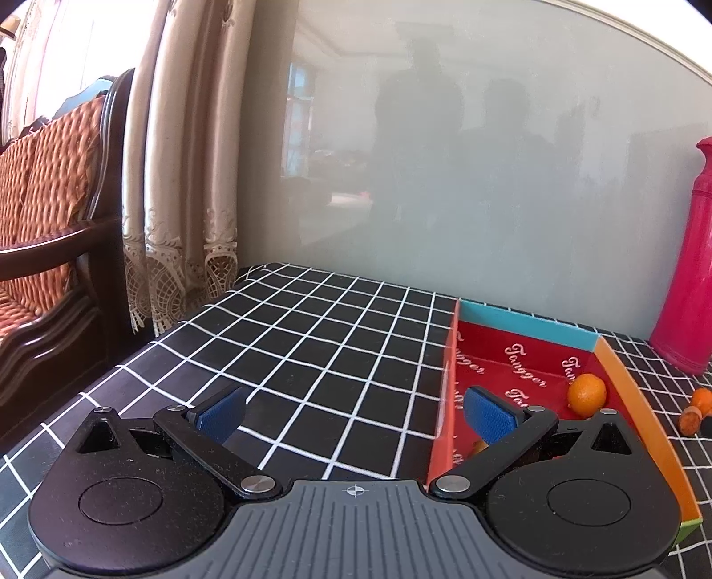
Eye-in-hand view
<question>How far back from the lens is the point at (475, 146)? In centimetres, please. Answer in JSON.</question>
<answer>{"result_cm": 43.1}</answer>
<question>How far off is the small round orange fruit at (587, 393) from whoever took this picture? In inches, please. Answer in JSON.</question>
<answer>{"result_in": 9.1}</answer>
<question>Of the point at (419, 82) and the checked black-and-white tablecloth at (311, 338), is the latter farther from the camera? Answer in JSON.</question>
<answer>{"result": false}</answer>
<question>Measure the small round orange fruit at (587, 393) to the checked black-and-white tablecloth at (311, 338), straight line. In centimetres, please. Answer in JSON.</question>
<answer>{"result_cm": 26.6}</answer>
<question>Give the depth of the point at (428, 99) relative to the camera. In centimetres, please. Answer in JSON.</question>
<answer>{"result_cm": 42.3}</answer>
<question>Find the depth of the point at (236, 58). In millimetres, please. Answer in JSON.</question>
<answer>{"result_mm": 394}</answer>
